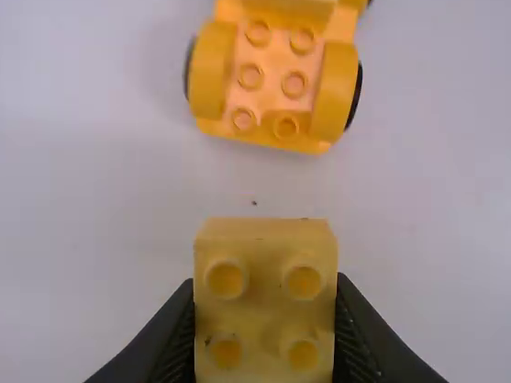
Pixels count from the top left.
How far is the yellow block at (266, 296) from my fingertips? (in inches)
0.7 in from the fingertips.
